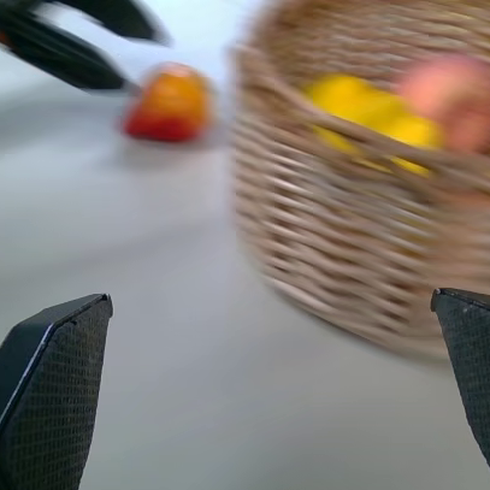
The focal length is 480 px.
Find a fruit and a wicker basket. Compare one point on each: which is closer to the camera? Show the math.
Fruit: pixel (170, 113), depth ≈ 30.9 cm
Wicker basket: pixel (354, 240), depth ≈ 17.9 cm
Depths: 17.9 < 30.9
Closer: wicker basket
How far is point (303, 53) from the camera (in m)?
0.27
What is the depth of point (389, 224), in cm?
16.7
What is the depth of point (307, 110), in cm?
16.3
